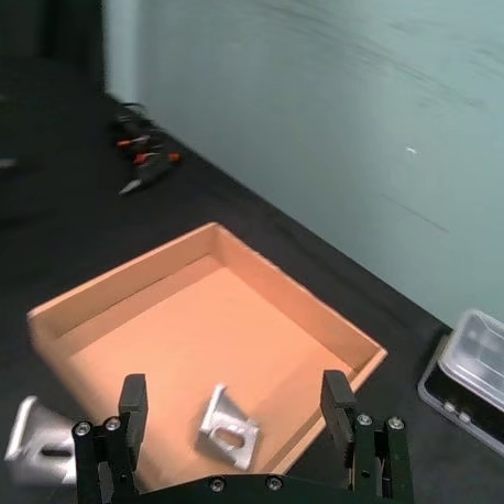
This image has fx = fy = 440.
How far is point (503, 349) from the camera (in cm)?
36.0
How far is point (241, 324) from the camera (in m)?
0.40
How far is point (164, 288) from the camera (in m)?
0.41
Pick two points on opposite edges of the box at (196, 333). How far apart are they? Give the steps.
Real size ≈ 20.1 cm
Endpoints: (137, 258), (296, 459)
Size in the image = √((296 - 137)² + (459 - 258)²) = 256 px
